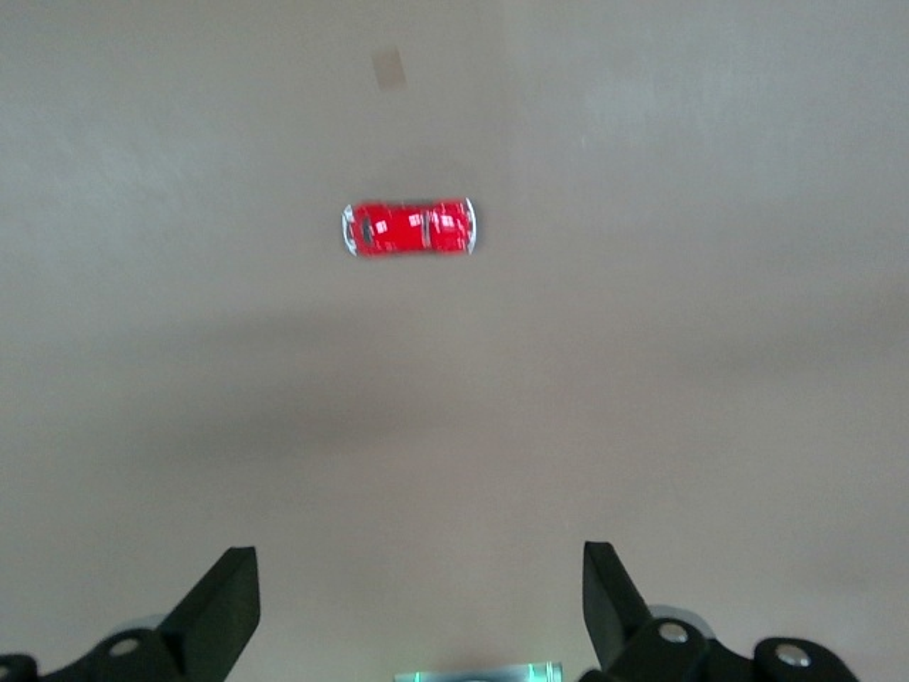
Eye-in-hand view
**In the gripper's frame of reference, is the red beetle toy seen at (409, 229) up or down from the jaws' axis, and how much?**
13.8cm up

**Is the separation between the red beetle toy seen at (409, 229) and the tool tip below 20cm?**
no

